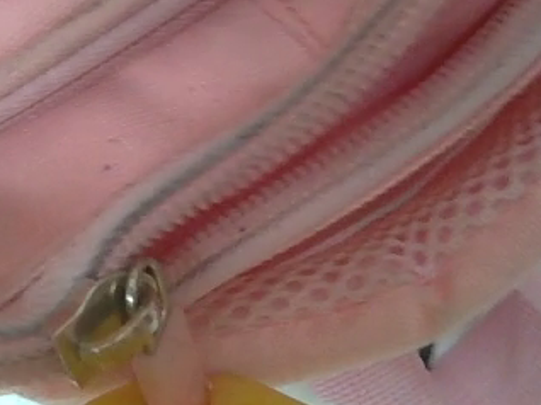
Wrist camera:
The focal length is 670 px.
Query: How long does the metal zip slider measure from end to end? No need to be exact.
Result: about 2 centimeters
Query: depth from camera for the metal zip slider
No need to be exact.
Result: about 10 centimeters
